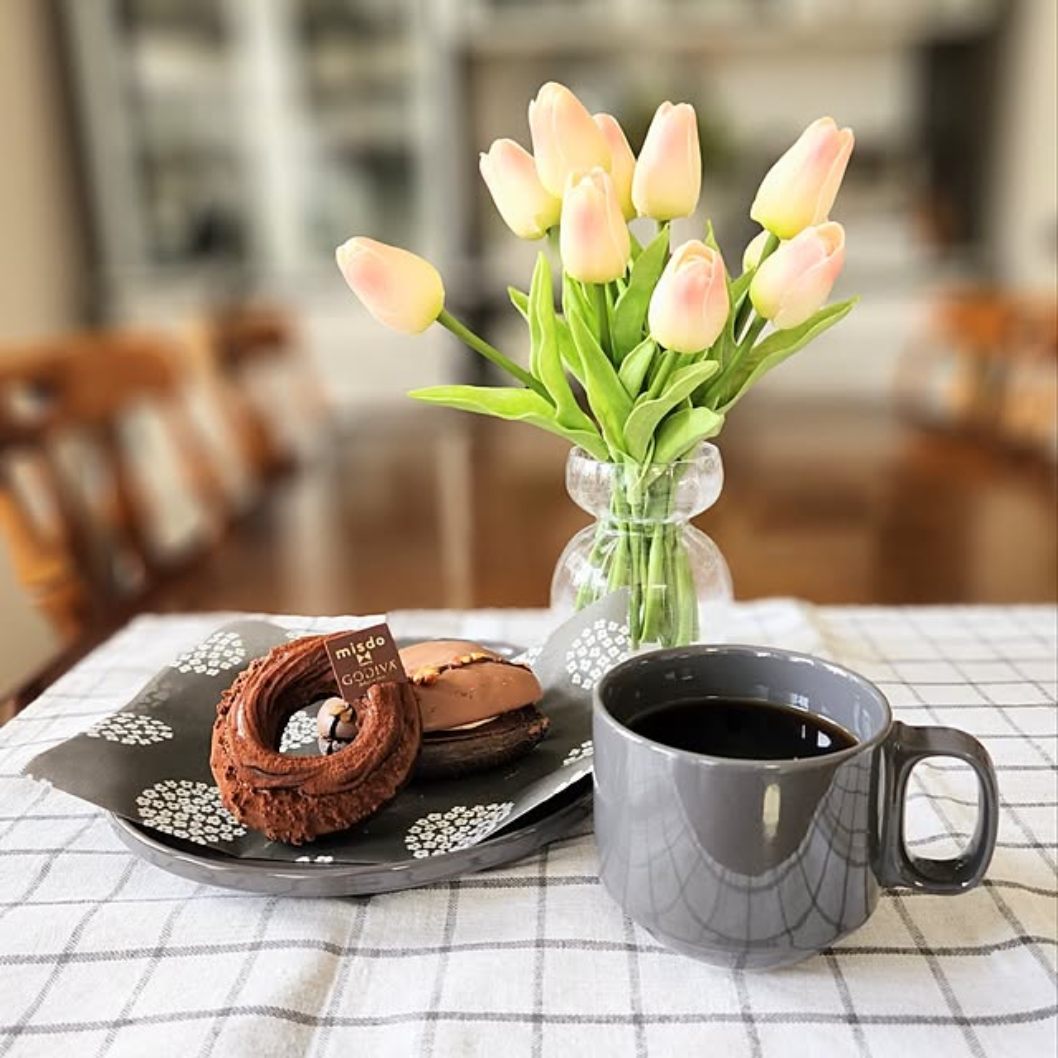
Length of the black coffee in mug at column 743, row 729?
~83mm.
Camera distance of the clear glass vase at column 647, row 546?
~749mm.
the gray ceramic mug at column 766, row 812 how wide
~109mm.
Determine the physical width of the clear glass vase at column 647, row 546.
~83mm.
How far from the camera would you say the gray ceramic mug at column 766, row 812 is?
~574mm.
